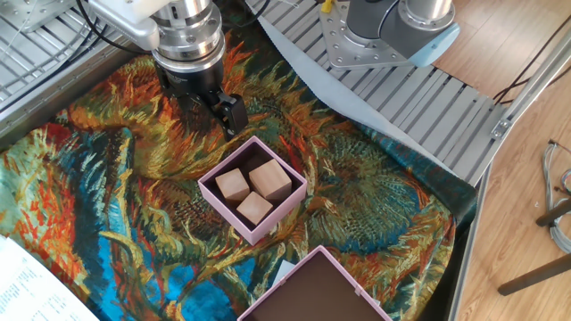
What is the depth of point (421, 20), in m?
0.816
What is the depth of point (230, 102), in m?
0.537
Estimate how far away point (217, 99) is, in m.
0.547
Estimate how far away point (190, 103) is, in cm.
65.1
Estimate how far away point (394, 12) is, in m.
0.884
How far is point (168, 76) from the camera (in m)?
0.521
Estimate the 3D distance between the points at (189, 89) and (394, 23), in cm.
54.9
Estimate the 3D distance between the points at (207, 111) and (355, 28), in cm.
55.4
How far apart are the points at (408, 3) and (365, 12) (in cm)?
12.9
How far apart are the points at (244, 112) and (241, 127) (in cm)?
2.3
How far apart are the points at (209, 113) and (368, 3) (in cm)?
52.4
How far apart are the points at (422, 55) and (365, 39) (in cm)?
17.3
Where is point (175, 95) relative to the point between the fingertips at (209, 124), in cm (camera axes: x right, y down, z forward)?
-4.5, -4.0, -3.0
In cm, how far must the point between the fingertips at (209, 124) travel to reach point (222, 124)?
7.0
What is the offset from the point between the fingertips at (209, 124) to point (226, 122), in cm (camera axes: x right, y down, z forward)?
3.6, 0.3, -6.4
